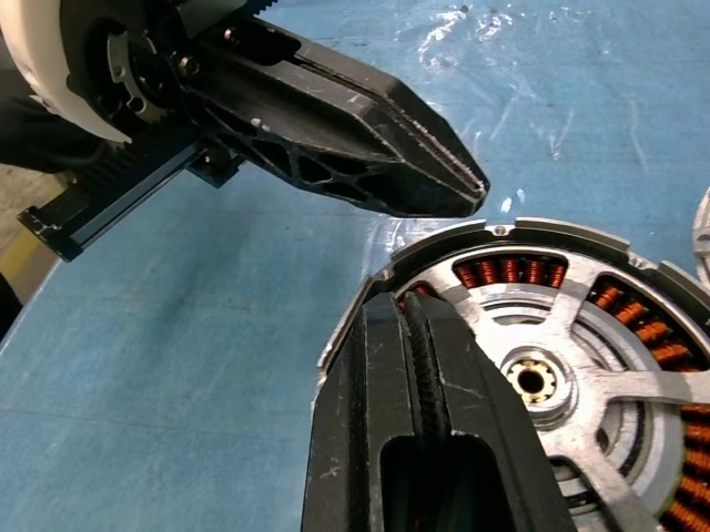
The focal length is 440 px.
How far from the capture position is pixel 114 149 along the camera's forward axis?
0.345 feet

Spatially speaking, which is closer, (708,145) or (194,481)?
(194,481)

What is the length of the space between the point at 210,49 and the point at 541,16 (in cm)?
23.4

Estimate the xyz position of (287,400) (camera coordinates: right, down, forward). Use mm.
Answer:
(-19, 41, 135)

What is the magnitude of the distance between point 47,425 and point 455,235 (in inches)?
5.62

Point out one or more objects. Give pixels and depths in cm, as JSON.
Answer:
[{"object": "spoked rotor", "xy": [523, 334], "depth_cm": 10.3}]

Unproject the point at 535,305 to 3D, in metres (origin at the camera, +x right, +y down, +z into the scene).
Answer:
(0.047, 0.009, 0.111)

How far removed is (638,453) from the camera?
0.09m

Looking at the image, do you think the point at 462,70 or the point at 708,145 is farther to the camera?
the point at 462,70

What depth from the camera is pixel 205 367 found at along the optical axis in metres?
0.15

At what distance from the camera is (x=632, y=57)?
0.706 feet

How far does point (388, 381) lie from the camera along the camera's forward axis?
0.208ft

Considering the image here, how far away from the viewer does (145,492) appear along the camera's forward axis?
12.4cm

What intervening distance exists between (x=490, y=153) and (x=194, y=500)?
16.8 centimetres

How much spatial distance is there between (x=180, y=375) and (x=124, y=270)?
0.06 meters

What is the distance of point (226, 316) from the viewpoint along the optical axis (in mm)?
156

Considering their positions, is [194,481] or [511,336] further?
[194,481]

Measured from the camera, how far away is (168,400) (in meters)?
0.14
